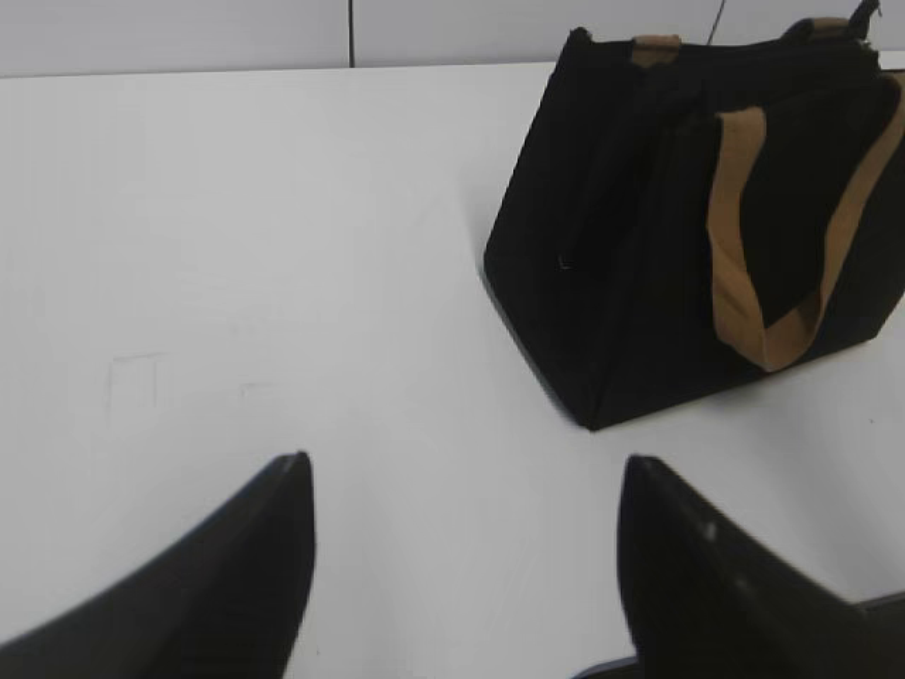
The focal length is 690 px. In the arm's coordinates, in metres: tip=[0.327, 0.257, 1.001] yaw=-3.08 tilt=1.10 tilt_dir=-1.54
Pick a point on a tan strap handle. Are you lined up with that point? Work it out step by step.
Tan strap handle: pixel (774, 347)
Spot straight below the gripper: below the picture
Gap right in the picture ~ 0.179 m
Gap up in the picture ~ 0.190 m
Picture right, in the arm's axes = (cos(yaw), sin(yaw)) = (cos(-3.08), sin(-3.08)) = (-0.998, -0.062)
Picture up, in the arm's axes = (-sin(yaw), cos(yaw)) = (0.062, -0.998)
Move = gap right * picture right + gap up * picture up = 0.179 * (-0.998, -0.062) + 0.190 * (0.062, -0.998) = (-0.167, -0.201) m
Goal = tip + move = (0.327, 0.257) + (-0.167, -0.201) = (0.160, 0.056) m
Distance to move = sqrt((-0.167)**2 + (-0.201)**2) = 0.261 m
Lined up (within 0.02 m)? 0.261 >= 0.02, so no
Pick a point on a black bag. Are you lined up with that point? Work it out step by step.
Black bag: pixel (670, 152)
Spot straight below the gripper: below the picture
Gap right in the picture ~ 0.089 m
Gap up in the picture ~ 0.195 m
Picture right, in the arm's axes = (cos(yaw), sin(yaw)) = (cos(-3.08), sin(-3.08)) = (-0.998, -0.062)
Picture up, in the arm's axes = (-sin(yaw), cos(yaw)) = (0.062, -0.998)
Move = gap right * picture right + gap up * picture up = 0.089 * (-0.998, -0.062) + 0.195 * (0.062, -0.998) = (-0.077, -0.200) m
Goal = tip + move = (0.327, 0.257) + (-0.077, -0.200) = (0.250, 0.057) m
Distance to move = sqrt((-0.077)**2 + (-0.200)**2) = 0.214 m
Lined up (within 0.02 m)? 0.214 >= 0.02, so no
